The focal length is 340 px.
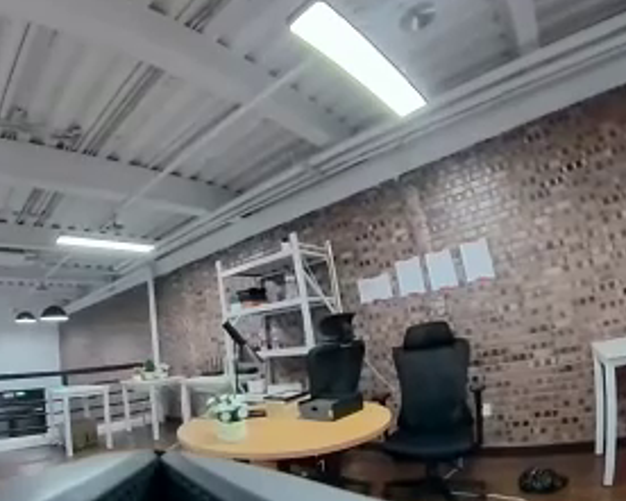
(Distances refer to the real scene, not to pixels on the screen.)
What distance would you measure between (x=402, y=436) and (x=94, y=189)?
3057 millimetres

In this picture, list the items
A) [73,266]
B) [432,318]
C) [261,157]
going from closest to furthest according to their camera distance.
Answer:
[432,318]
[261,157]
[73,266]

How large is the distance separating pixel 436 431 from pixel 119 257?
458.6 cm

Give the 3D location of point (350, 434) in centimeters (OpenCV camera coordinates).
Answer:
(17.9, 67.9, 126.0)

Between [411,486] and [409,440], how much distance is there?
0.42m

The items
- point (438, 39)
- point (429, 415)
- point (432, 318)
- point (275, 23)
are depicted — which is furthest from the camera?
point (432, 318)

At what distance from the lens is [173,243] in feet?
13.48

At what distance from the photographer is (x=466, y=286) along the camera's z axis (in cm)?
283.5

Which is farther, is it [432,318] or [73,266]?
[73,266]

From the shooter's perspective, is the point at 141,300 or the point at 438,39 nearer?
the point at 438,39

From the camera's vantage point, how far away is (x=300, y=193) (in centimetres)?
366.5

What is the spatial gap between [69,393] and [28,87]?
3.19m

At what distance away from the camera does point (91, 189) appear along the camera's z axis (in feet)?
8.46

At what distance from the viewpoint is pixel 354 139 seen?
285.2 cm

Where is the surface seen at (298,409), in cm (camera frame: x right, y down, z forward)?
(-3.3, 74.5, 157.6)

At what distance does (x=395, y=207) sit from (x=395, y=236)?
0.26 m

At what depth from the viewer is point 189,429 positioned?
1.40 m

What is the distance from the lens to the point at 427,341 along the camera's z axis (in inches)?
94.79

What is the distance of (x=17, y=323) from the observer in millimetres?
3883

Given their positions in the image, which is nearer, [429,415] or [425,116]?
[429,415]

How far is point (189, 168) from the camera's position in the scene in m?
3.40

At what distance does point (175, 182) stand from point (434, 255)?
100.47 inches

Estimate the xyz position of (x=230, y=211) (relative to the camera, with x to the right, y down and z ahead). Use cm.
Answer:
(-86.9, -43.0, 369.4)
